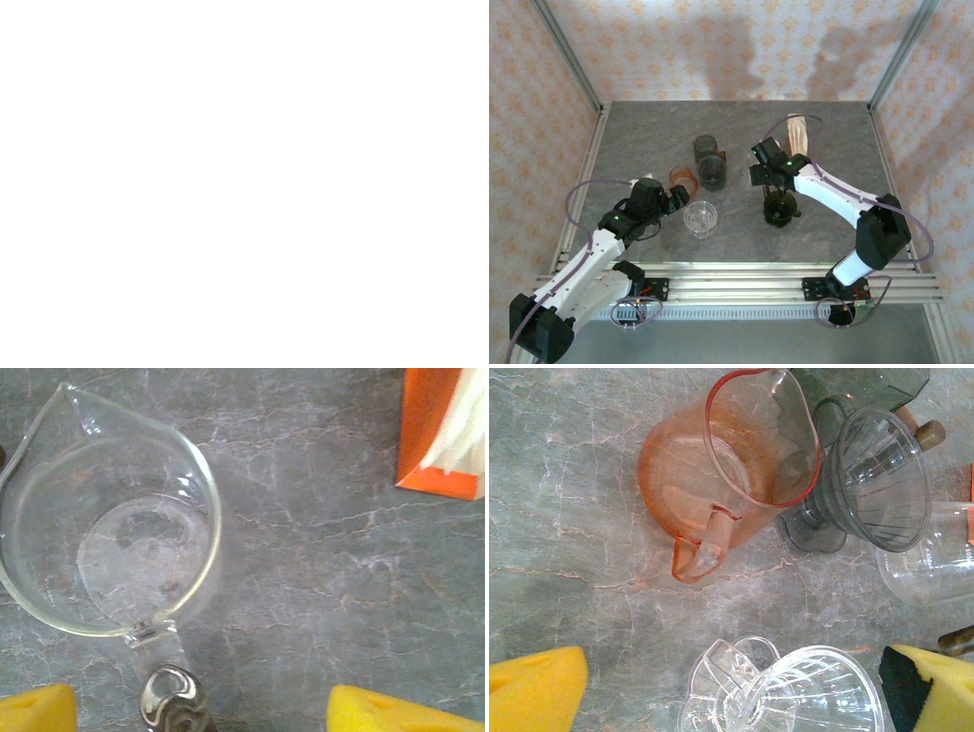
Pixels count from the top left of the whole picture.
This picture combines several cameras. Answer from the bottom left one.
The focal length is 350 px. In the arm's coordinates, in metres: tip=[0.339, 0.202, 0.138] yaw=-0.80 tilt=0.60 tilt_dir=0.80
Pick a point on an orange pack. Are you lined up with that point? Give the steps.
Orange pack: pixel (444, 424)
Where the gripper would land if lowered straight down: (205, 656)
Gap right in the picture ~ 0.123 m
Gap up in the picture ~ 0.121 m
Picture right, in the arm's axes = (cos(yaw), sin(yaw)) = (cos(-0.80), sin(-0.80)) = (0.697, -0.717)
Picture up, in the arm's axes = (-sin(yaw), cos(yaw)) = (0.717, 0.697)
Move = gap right * picture right + gap up * picture up = 0.123 * (0.697, -0.717) + 0.121 * (0.717, 0.697) = (0.172, -0.004) m
Target = tip + move = (0.339, 0.202) + (0.172, -0.004) = (0.511, 0.198) m
Length of the move = sqrt(0.172**2 + (-0.004)**2) = 0.172 m
Lined up (within 0.02 m)? 0.172 >= 0.02, so no
